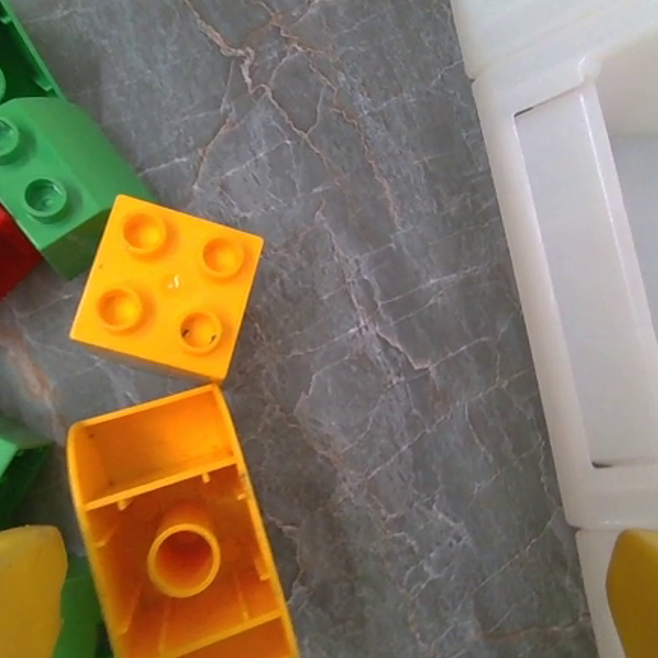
Input: After spinning the image half a turn, is the green brick at column 40, row 153 on the left-hand side?
Output: no
Input: Compared with the orange lego at column 169, row 287, which side edge of the frame is the green brick at column 40, row 153 farther from, right or left?
Output: right
